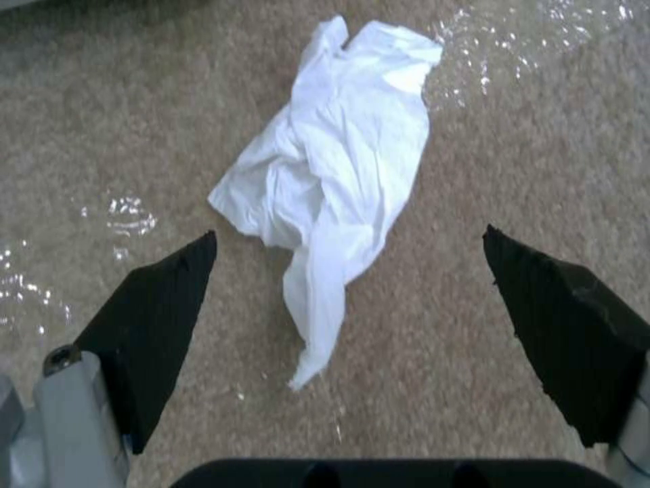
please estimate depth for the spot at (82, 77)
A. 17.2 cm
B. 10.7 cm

A

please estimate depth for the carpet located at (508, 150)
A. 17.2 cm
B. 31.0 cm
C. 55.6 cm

A

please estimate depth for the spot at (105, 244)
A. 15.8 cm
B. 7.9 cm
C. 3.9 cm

A

